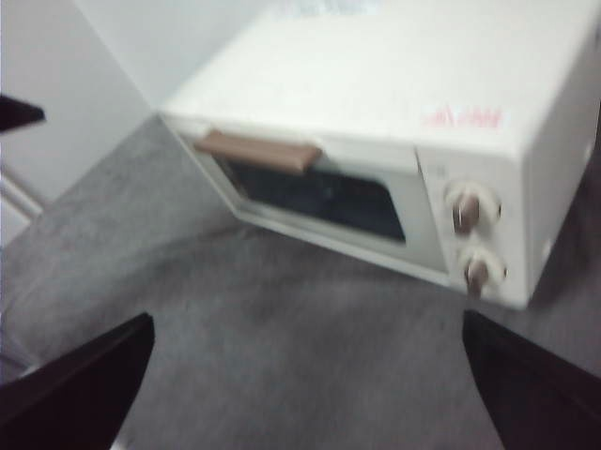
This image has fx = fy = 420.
(1) What's the z-distance of the handle near (293, 158) from the camera? Answer in centimetres. Round it.
Solution: roughly 32 centimeters
(2) width check, the handle near (293, 158) vs 3.3 centimeters: is it wider
Solution: no
